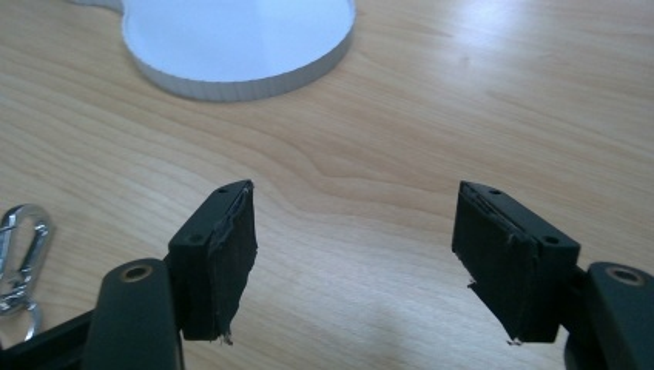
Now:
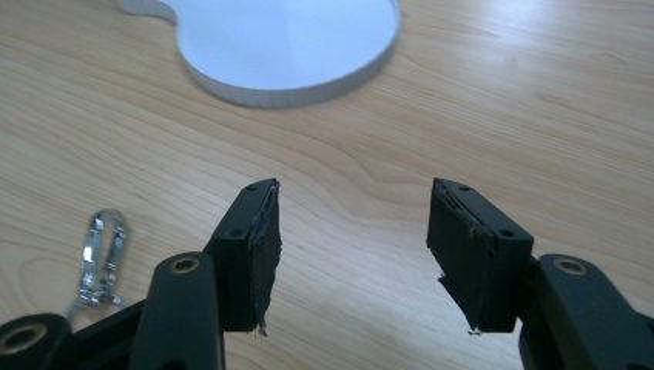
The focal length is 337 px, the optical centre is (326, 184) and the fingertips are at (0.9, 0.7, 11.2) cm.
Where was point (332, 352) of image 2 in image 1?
[269, 353]
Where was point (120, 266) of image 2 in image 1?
[39, 268]
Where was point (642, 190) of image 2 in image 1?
[583, 183]
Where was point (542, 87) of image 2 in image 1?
[492, 85]
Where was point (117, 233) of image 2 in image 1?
[39, 231]
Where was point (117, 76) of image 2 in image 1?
[55, 66]
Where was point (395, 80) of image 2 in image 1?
[349, 76]
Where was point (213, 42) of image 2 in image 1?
[161, 33]
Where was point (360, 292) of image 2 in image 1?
[302, 289]
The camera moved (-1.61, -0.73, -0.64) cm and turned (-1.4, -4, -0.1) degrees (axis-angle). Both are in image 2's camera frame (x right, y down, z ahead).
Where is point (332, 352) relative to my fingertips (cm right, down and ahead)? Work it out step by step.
In image 1: (269, 353)
Lens distortion: small
Corrected for the turn = (269, 353) rotated by (1.4, 4, 0.1) degrees = (293, 341)
Shift in x = 293 − 332 = -39 px
Pixels from centre = 293 − 326 = -33 px
Depth = (focal length × move right − pixels from centre × move ahead) / shift = (337 × (-1.61) − (-33) × (-0.64)) / (-39) = (-542.57 − 21.12) / (-39) = -563.69 / (-39) = 14.5 cm
Right of the camera = (x − centre x) × depth / focal length = (332 − 326) × 14.5 / 337 = 0.3 cm
Down from the camera = (y − centre y) × depth / focal length = (352 − 184) × 14.5 / 337 = 7.2 cm
Offset = (right, down, depth) − fingertips = (0.3, 7.2, 14.5) − (0.9, 0.7, 11.2) = (-0.6, 6.5, 3.3) cm
Between the fingers? no
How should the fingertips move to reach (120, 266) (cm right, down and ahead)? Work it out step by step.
In image 1: (39, 268)
Lens distortion: small
Corrected for the turn = (39, 268) rotated by (1.4, 4, 0.1) degrees = (79, 255)
Shift in x = 79 − 120 = -41 px
Pixels from centre = 79 − 326 = -247 px
Depth = (focal length × move right − pixels from centre × move ahead) / shift = (337 × (-1.61) − (-247) × (-0.64)) / (-41) = (-542.57 − 158.08) / (-41) = -700.65 / (-41) = 17.1 cm
Right of the camera ≈ -10.6 cm
Down from the camera ≈ 4.2 cm
Offset = (right, down, depth) − fingertips = (-10.6, 4.2, 17.1) − (0.9, 0.7, 11.2) = (-11.5, 3.5, 5.9) cm
Between the fingers? no
